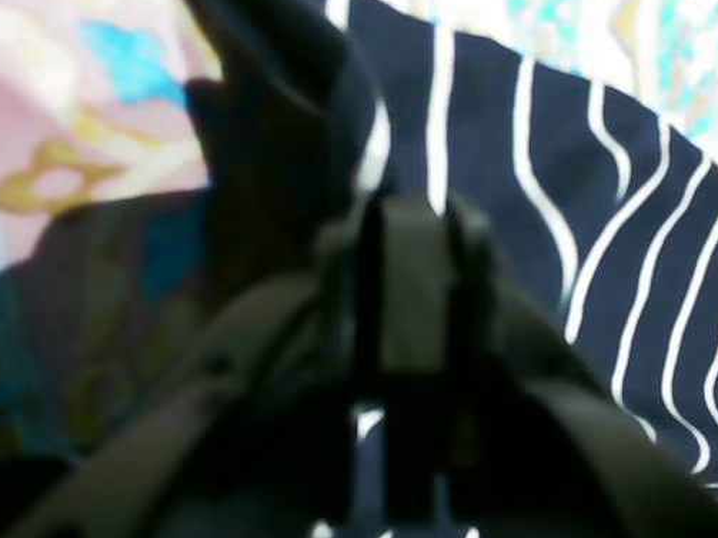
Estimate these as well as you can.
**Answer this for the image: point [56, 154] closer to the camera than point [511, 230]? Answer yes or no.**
Yes

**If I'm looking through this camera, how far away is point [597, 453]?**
Approx. 7.3 cm

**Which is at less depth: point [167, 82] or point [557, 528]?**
Point [557, 528]

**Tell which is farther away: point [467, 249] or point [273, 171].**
Point [273, 171]

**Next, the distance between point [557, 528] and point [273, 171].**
Approx. 9.1 cm

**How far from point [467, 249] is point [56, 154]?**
Approx. 6.8 cm

